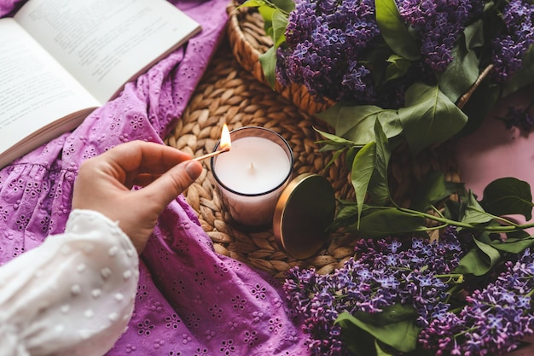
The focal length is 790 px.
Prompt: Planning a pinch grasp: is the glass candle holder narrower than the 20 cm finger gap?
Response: Yep

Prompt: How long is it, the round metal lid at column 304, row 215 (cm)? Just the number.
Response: 7.9

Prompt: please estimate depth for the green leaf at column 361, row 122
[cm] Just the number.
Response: 74.0

